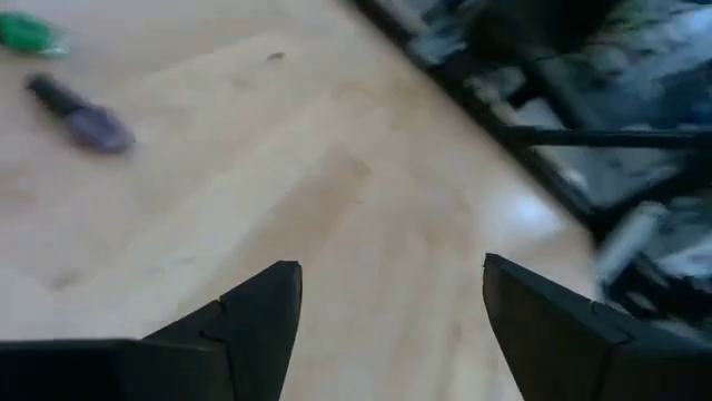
How far apart are the jaw tips and the green bottle? No need to be exact. Reply in plain English.
Answer:
Something like 28 cm.
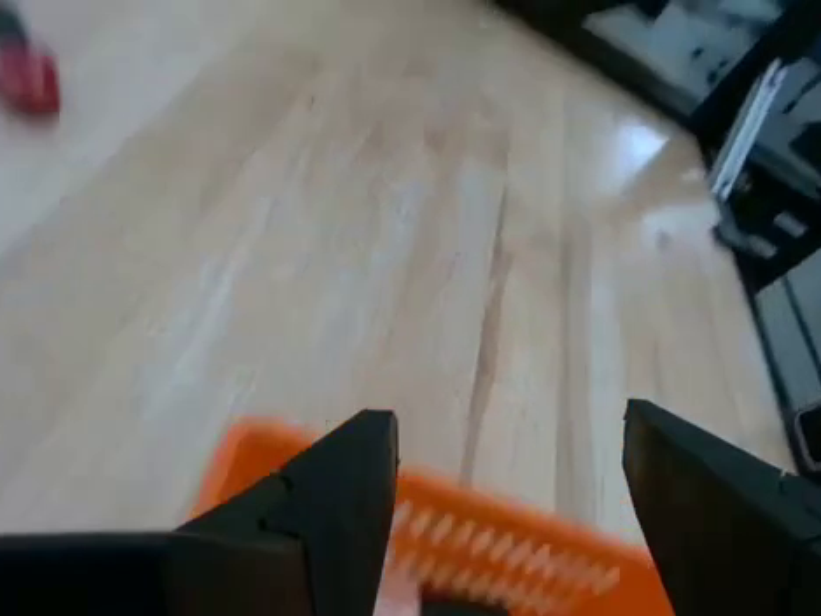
How far apart are the jaw tips and the orange tray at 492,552? No need to be exact. Reply in plain English.
Answer:
Something like 8 cm.
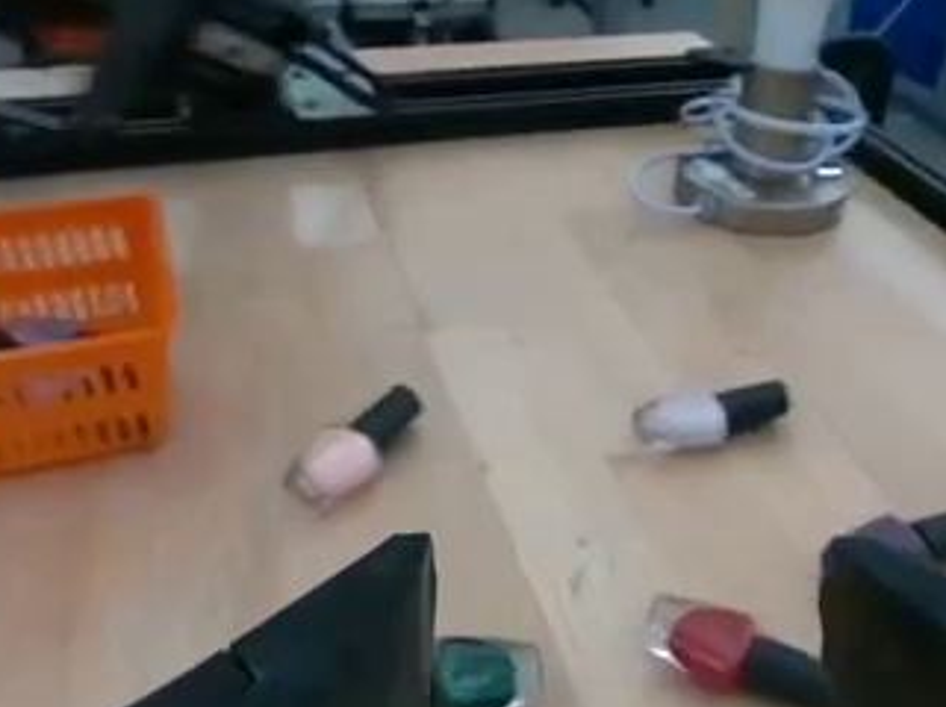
How far apart are the jaw tips and the black cap at 390,413? No need to be exact. Reply in plain English.
Answer:
Something like 25 cm.
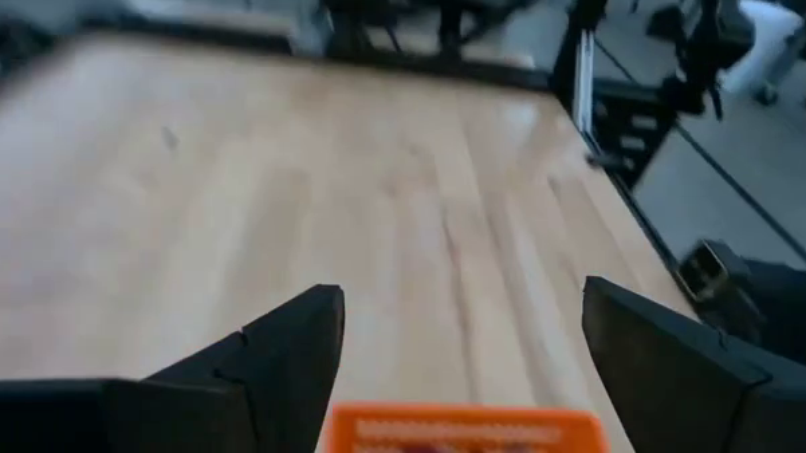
How far apart are the jaw tips and the orange basket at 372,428? No need to be exact. Reply in plain English.
Answer:
Something like 16 cm.
